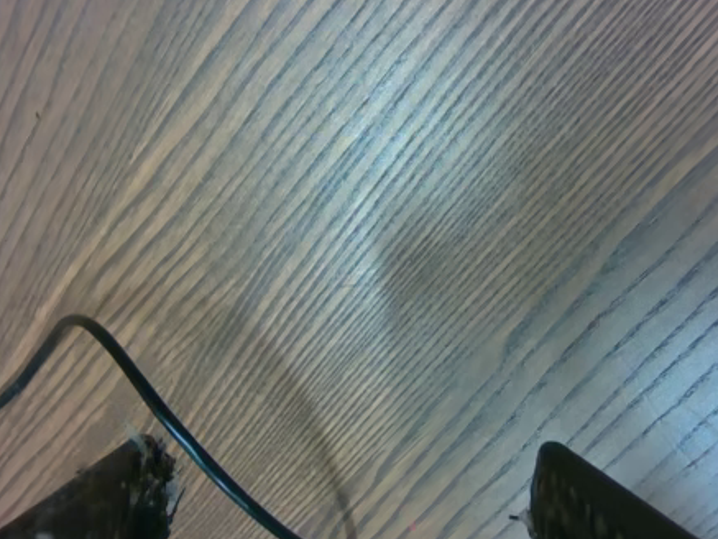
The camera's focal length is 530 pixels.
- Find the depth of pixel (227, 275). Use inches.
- Its depth is about 9.0 in.
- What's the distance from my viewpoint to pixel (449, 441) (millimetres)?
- I'd say 224 mm.
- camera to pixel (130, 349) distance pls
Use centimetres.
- It's roughly 24.9 cm from the lens.
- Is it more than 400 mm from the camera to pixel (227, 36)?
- no
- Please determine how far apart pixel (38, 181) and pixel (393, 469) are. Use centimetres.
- ~20.5 cm
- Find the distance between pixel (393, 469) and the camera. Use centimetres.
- I'd say 23.2 cm.
